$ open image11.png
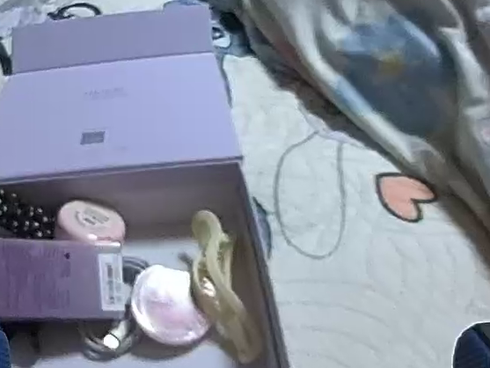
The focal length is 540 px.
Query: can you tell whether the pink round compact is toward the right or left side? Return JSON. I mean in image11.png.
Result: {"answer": "left"}
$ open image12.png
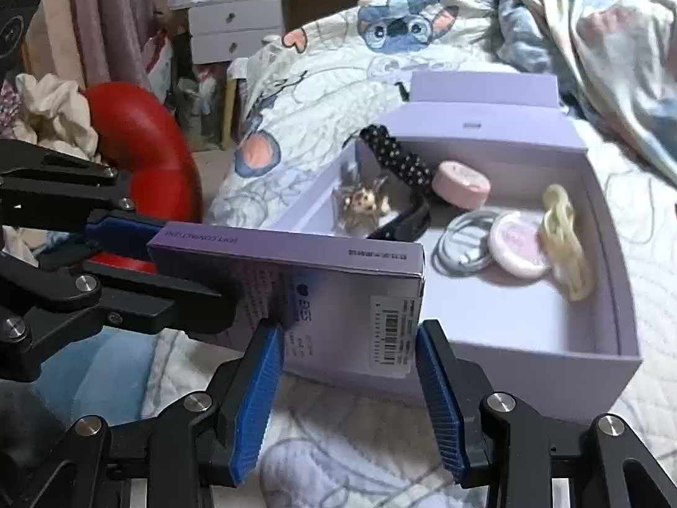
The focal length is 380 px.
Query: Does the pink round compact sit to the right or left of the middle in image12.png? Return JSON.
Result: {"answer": "right"}
